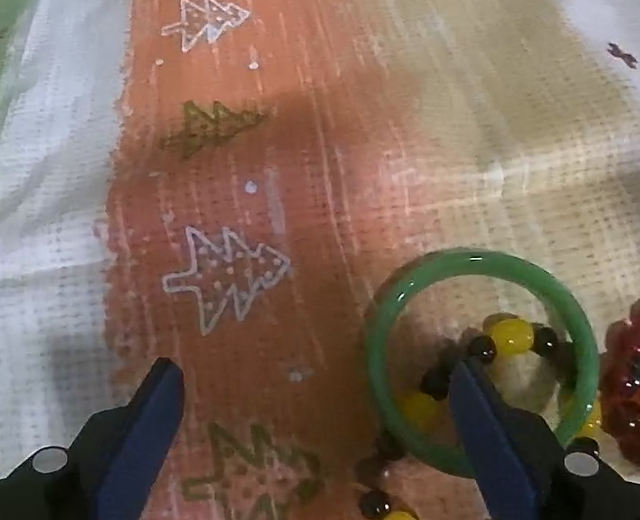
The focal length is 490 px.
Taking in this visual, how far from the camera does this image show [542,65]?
18.3 centimetres

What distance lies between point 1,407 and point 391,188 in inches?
6.26

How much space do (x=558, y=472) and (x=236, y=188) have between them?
0.128m

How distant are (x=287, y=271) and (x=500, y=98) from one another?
0.357 ft

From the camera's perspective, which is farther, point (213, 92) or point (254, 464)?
point (213, 92)

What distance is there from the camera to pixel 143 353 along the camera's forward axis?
5.81 inches

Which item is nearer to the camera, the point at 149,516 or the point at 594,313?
the point at 149,516

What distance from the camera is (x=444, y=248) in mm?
159

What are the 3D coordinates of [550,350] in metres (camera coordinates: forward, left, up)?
(0.144, -0.075, -0.030)

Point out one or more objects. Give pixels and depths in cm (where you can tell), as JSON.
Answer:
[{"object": "green bangle", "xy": [392, 309]}, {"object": "striped tablecloth", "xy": [229, 80], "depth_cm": 19.1}]

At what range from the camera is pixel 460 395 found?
10.6 centimetres

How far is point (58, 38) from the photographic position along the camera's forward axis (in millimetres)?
211

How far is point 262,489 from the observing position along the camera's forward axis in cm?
13.1

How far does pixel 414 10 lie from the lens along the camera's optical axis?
20.1cm

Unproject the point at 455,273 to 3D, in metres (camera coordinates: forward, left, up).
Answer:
(0.154, -0.044, -0.004)

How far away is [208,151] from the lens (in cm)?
17.1

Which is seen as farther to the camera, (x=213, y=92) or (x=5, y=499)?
(x=213, y=92)

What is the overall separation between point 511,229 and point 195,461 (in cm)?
12.8
